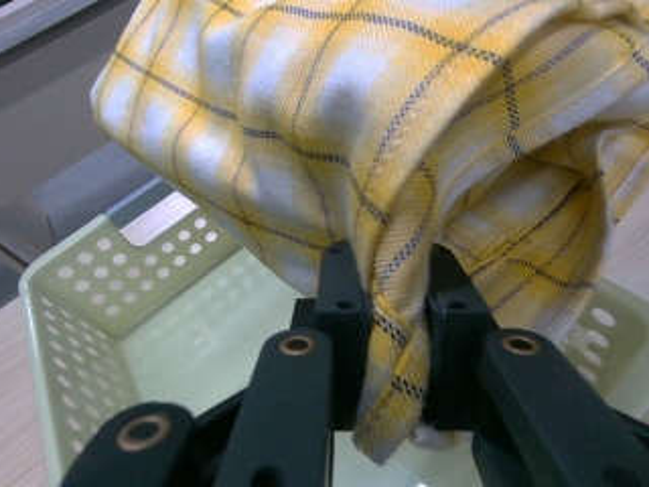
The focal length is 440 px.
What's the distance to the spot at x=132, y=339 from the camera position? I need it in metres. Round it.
0.34 metres.
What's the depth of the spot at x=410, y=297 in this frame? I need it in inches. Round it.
3 inches.
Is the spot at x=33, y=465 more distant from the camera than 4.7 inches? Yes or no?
Yes.
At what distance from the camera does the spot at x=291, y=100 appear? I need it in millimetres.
90 millimetres.
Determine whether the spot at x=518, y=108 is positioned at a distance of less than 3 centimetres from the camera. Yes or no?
No.
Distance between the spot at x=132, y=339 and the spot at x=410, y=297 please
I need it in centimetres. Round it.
31 centimetres.
